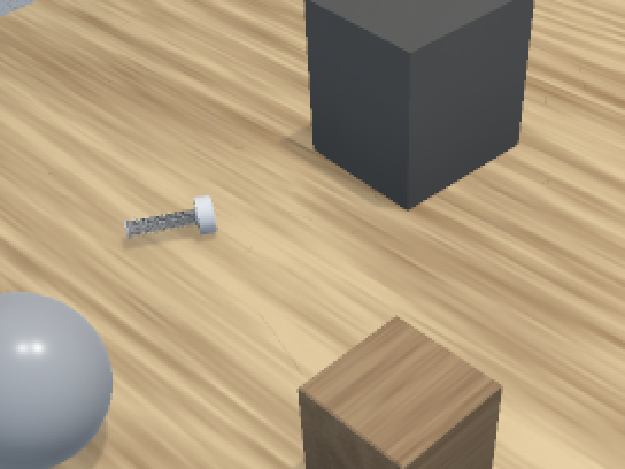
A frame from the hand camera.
* **farther from viewpoint point <568, 394> vs point <571, 42>:** point <571, 42>
* **the bolt at <178, 219> → point <568, 394> length:** 125 millimetres
* **point <118, 1> vs the block at <417, 70> closest:** the block at <417, 70>
